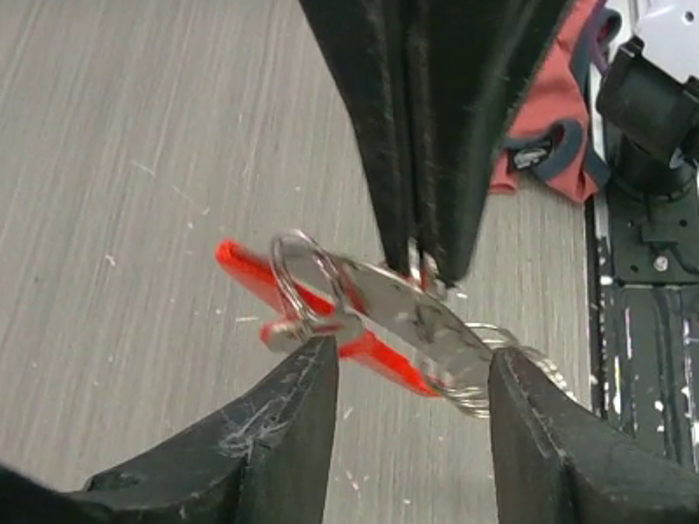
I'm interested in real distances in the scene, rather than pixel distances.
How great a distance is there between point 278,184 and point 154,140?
133 millimetres

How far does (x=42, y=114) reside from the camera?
685 millimetres

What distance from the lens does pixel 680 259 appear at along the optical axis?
1.634ft

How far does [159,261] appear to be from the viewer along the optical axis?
58.9 cm

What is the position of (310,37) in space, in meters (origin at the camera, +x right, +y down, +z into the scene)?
(-0.036, -0.216, 0.670)

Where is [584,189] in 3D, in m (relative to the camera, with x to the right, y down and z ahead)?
(0.187, -0.058, 0.528)

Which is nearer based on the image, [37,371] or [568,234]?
[568,234]

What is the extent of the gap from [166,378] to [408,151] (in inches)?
18.29

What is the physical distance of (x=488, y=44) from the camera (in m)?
0.095

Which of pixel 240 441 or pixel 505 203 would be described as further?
pixel 505 203

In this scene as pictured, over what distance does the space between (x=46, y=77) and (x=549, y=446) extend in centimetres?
72.9

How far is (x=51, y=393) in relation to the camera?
1.820ft

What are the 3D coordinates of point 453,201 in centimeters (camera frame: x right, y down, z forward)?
(1.8, -1.1, 11.9)

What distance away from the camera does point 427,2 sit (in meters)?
0.093

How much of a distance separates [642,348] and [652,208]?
4.48 inches

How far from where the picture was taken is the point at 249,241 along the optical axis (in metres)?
0.582

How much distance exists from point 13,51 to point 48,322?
0.317 metres

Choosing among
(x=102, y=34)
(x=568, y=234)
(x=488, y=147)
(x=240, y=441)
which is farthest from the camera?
(x=102, y=34)

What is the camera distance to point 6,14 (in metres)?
0.757

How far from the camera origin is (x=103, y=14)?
732mm

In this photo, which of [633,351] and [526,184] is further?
[526,184]

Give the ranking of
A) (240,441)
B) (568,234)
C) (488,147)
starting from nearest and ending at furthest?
(240,441)
(488,147)
(568,234)

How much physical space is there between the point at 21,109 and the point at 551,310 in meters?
0.535
